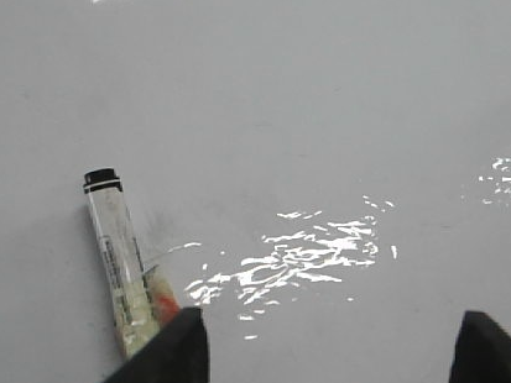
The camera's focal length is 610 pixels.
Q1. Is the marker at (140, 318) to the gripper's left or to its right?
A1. left

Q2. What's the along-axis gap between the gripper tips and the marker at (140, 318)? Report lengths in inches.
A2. 5.6

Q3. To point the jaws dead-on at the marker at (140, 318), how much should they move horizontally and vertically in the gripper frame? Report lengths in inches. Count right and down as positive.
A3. [-3.3, 3.3]

